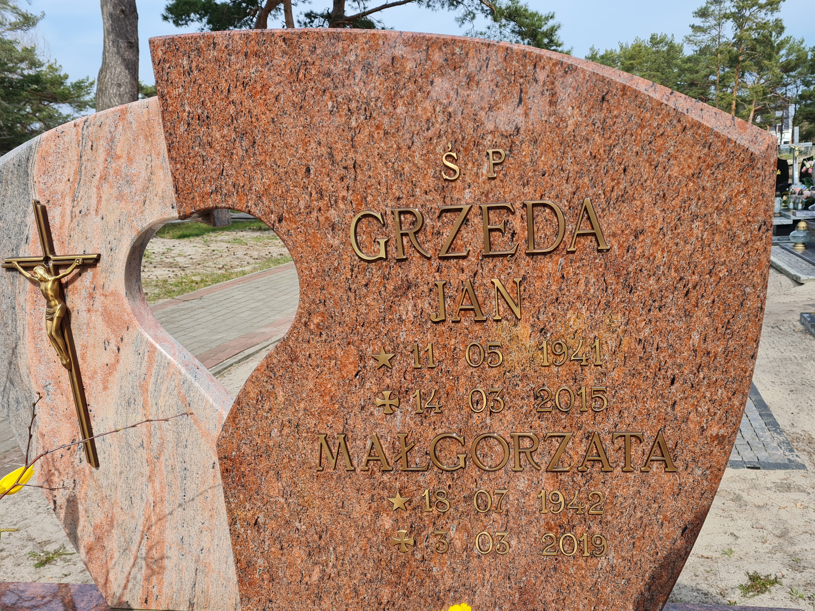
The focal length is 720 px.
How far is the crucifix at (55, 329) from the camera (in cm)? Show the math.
Opposite edges: (34, 201), (95, 467)
Actual size ≈ 37.2 cm
Apparent size = sqrt((95 - 34)^2 + (467 - 201)^2) = 273 px
Depth = focal length * actual size / apparent size = 720 * 37.2 / 273 = 98.1 cm
